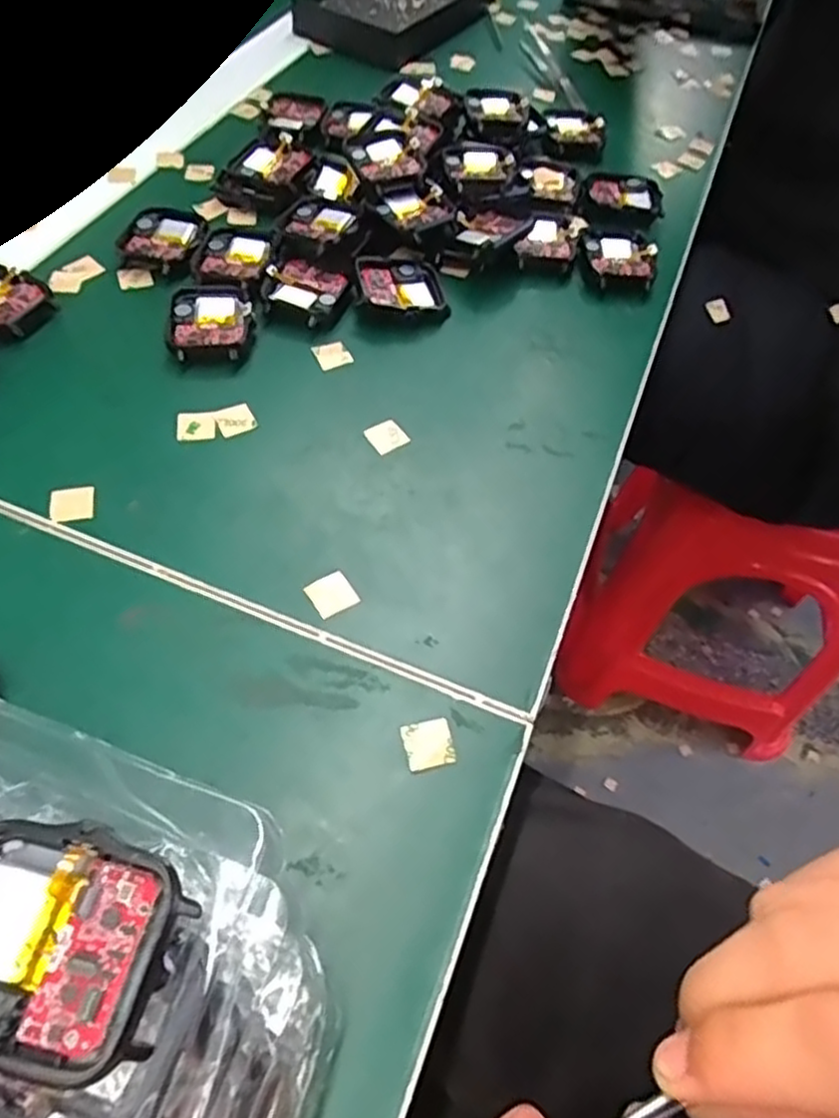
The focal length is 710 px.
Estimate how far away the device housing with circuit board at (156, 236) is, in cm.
36.1
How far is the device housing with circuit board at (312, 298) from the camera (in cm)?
34.5
